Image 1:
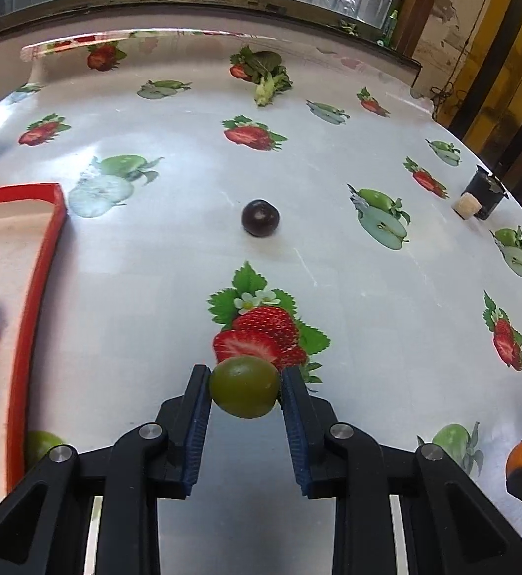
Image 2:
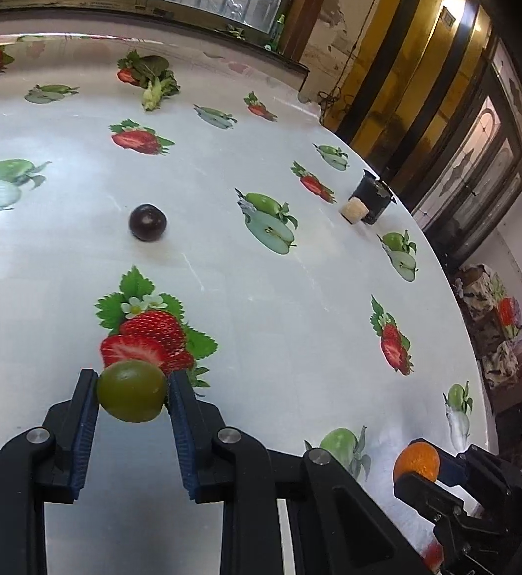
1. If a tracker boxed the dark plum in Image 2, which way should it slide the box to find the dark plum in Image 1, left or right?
right
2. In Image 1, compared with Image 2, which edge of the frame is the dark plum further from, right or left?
left
